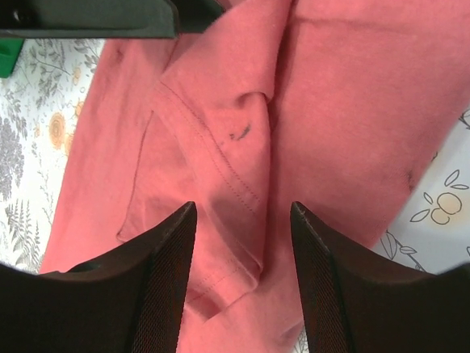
In the gripper's forward direction, the gap from the tips to the folded-in sleeve near (230, 156) measures 2.9cm.
Seen from the wrist camera, the folded-in sleeve near (230, 156) is offset from the fingertips by 0.7cm to the left.
